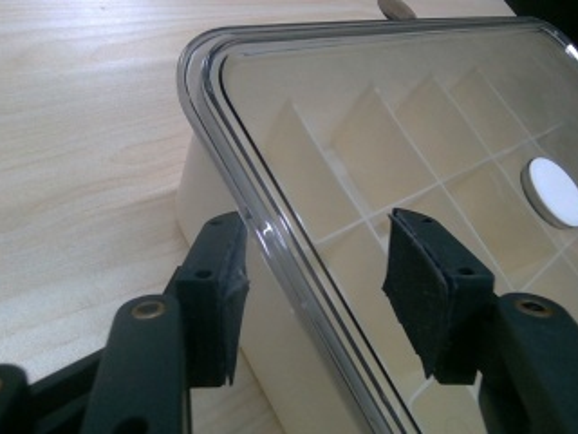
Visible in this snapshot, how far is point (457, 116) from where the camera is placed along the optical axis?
23.7cm

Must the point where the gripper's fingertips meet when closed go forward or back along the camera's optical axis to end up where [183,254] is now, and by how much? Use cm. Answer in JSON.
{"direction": "forward", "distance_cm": 6.1}

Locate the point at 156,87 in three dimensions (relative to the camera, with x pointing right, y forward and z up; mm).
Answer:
(-72, 209, 70)

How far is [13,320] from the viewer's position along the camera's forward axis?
5.40 inches

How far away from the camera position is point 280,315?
0.406 ft

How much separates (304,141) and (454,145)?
4.36 inches

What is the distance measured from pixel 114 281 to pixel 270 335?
70mm

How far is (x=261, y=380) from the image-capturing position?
0.159m

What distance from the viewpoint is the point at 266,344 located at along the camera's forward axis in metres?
0.141

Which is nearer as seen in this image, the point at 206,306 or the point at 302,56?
the point at 206,306

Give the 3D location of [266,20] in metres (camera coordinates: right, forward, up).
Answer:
(-0.016, 0.278, 0.140)

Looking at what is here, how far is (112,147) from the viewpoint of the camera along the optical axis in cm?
18.3

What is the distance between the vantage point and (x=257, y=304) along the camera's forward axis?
0.135 meters

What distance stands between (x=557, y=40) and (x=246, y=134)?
0.280m

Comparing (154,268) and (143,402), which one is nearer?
(143,402)

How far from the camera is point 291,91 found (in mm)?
171

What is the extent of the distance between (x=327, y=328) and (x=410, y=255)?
28 millimetres

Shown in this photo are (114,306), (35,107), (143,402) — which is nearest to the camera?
(143,402)

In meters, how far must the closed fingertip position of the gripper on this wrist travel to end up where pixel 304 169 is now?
0.072

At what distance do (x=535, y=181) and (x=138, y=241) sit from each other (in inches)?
6.98

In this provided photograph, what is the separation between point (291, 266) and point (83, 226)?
10.5 cm

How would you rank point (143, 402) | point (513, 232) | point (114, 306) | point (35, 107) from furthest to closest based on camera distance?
point (513, 232) > point (35, 107) > point (114, 306) > point (143, 402)

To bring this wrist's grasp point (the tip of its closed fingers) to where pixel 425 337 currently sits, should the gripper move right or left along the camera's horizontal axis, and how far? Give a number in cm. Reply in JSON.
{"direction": "right", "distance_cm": 2.1}

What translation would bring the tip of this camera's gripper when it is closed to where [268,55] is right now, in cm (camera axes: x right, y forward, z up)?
(-1.5, 2.8, 6.6)

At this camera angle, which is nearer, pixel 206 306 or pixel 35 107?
pixel 206 306

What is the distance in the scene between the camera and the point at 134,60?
0.693ft

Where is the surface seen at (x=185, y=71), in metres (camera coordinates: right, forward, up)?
(-0.032, 0.119, 0.044)
